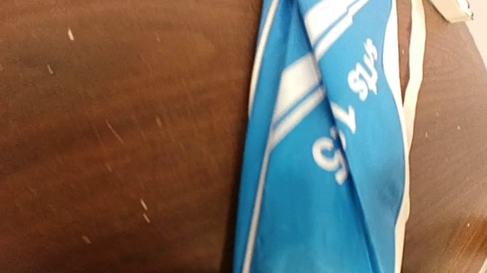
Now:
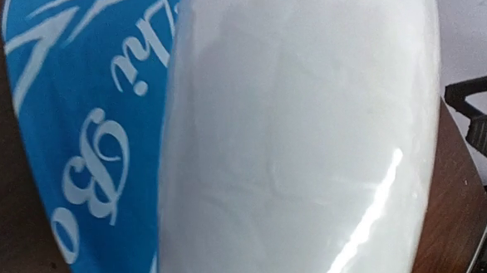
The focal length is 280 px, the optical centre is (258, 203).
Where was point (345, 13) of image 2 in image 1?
out of view
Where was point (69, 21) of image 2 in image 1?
out of view
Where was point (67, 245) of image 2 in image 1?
out of view
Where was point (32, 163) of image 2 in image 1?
out of view
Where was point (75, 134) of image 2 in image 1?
out of view
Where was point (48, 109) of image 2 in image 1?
out of view
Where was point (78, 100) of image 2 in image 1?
out of view
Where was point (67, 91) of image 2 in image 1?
out of view
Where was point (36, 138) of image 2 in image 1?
out of view
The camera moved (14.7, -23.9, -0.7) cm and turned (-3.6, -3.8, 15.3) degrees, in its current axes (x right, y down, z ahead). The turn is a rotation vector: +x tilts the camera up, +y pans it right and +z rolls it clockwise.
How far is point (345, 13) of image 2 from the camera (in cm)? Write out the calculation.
Same point in image 1: out of view, so can't triangulate
Estimated depth ≈ 4.5 cm
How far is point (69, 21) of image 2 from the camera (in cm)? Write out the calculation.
Same point in image 1: out of view, so can't triangulate
Estimated depth ≈ 16.8 cm
